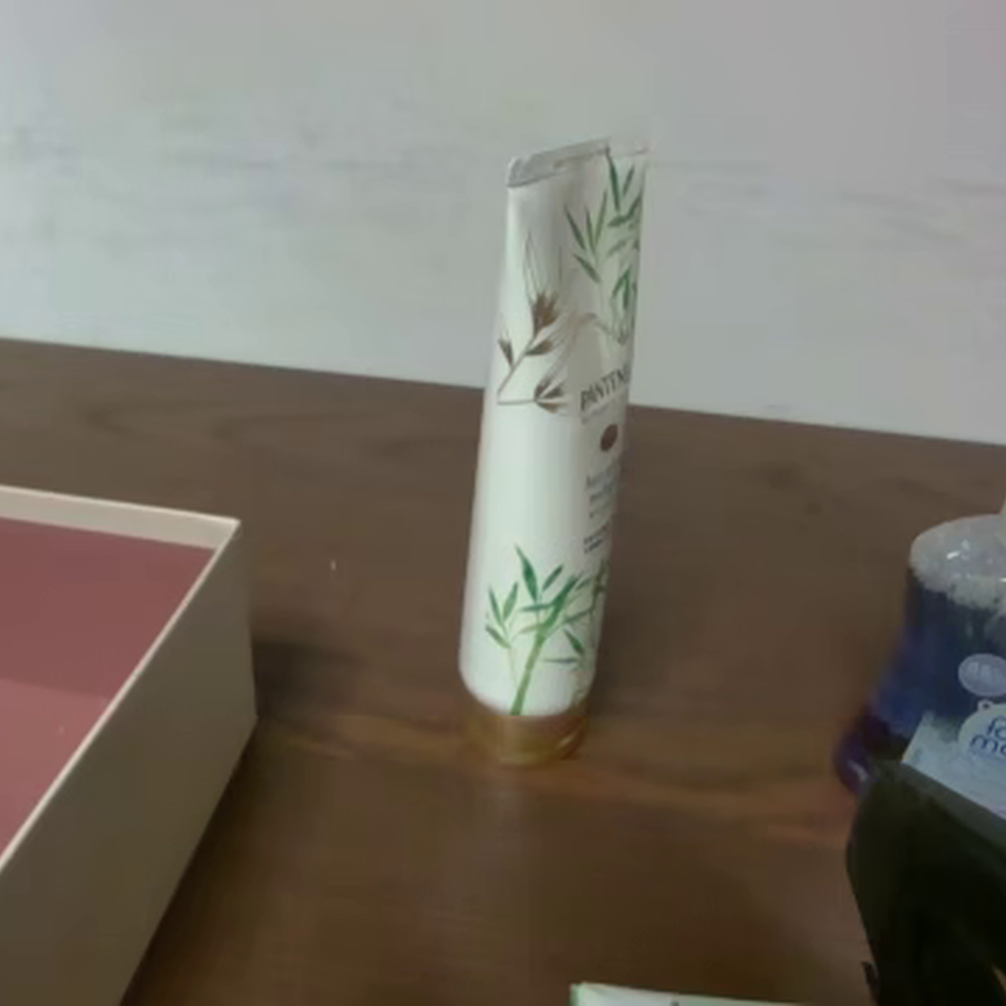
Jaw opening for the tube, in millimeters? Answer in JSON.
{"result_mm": 47}

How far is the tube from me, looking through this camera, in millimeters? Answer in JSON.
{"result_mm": 266}

